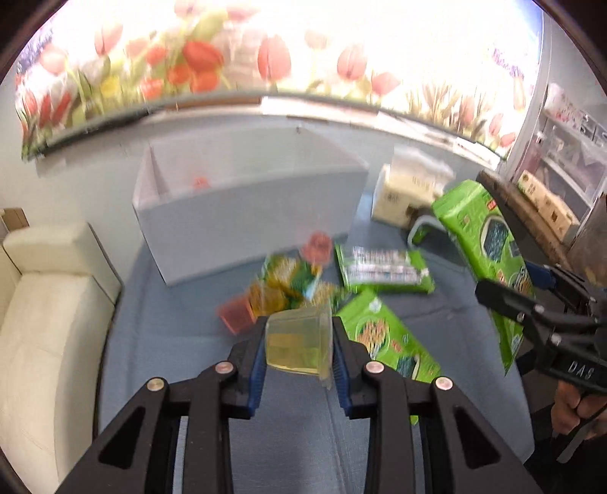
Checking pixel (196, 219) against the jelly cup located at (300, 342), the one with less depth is the jelly cup located at (300, 342).
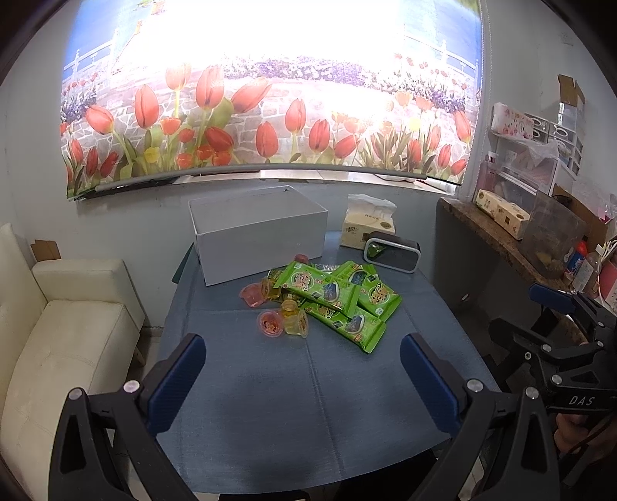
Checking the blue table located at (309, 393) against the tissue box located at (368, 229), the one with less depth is the blue table.
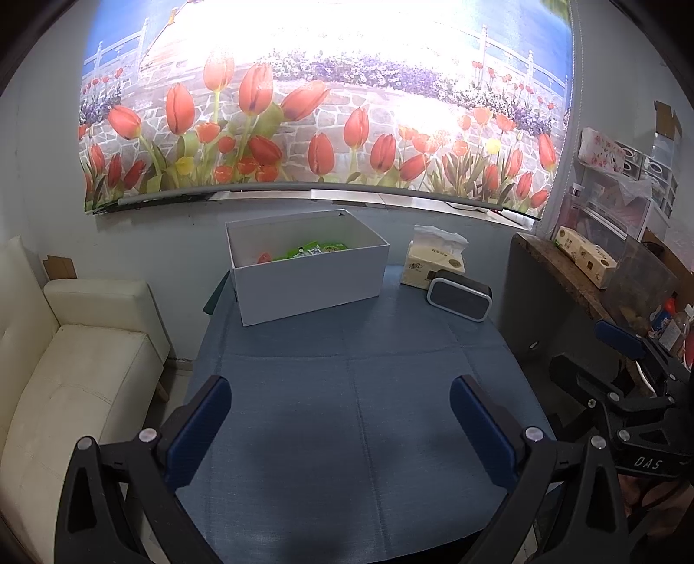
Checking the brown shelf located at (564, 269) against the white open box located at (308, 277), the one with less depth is the white open box.
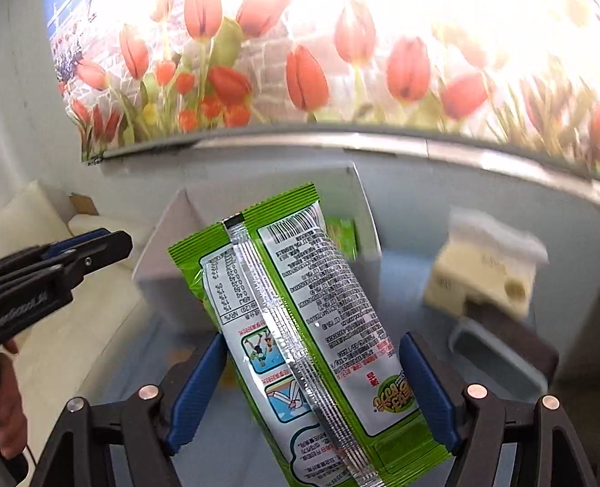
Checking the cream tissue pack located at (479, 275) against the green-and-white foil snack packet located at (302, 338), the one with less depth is the green-and-white foil snack packet.
